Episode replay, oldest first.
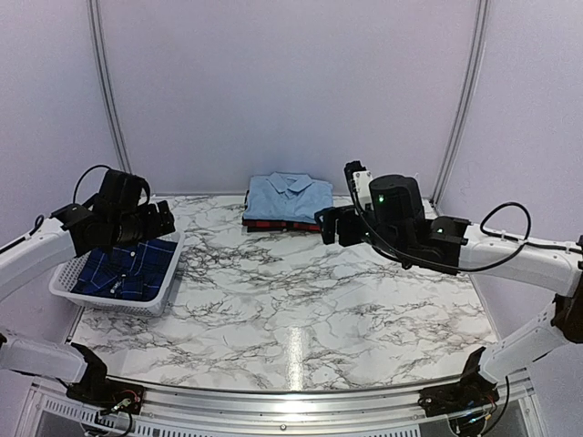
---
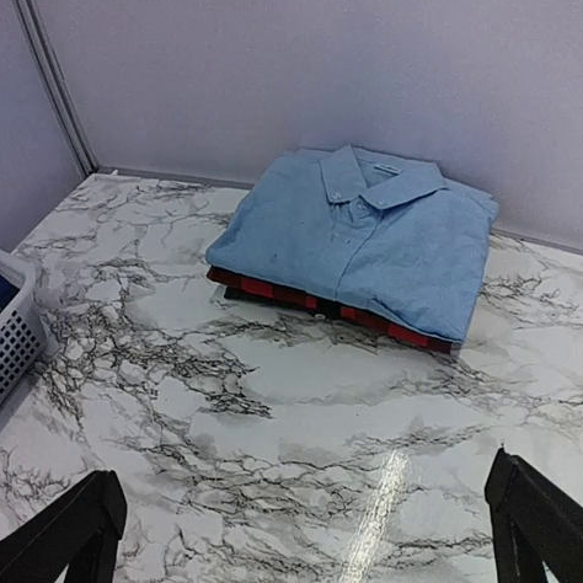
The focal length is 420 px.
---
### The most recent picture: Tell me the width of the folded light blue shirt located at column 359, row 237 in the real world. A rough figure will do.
27 cm.

